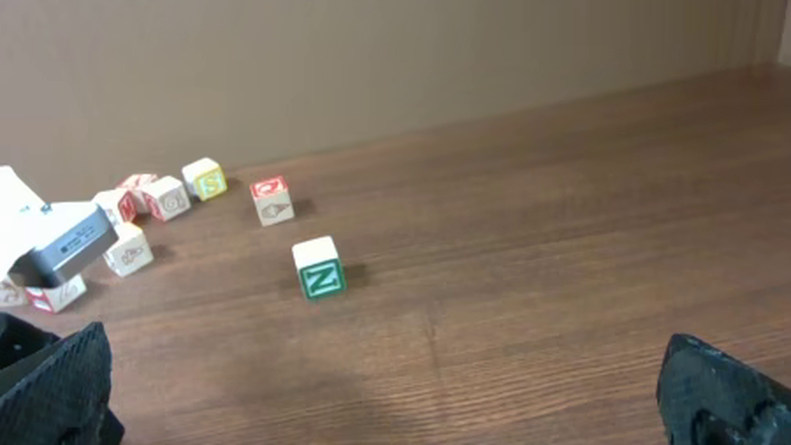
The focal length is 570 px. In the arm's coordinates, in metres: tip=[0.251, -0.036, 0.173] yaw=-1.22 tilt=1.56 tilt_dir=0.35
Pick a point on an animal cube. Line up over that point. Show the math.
Animal cube: pixel (313, 252)
Where the gripper would land: below the image
Error right in the image ~ -0.077 m
Error up in the image ~ 0.268 m
Image right, in the arm's axes = (cos(yaw), sin(yaw)) = (cos(-1.22), sin(-1.22)) = (0.344, -0.939)
Image up, in the arm's axes = (-sin(yaw), cos(yaw)) = (0.939, 0.344)
Move = error right * image right + error up * image up = -0.077 * (0.344, -0.939) + 0.268 * (0.939, 0.344) = (0.225, 0.164) m
New position = tip + move = (0.251, -0.036) + (0.225, 0.164) = (0.476, 0.128) m
Length of the move = sqrt(0.225**2 + 0.164**2) = 0.278 m
Lined up before the move (within 0.02 m)? 0.278 >= 0.02, so no
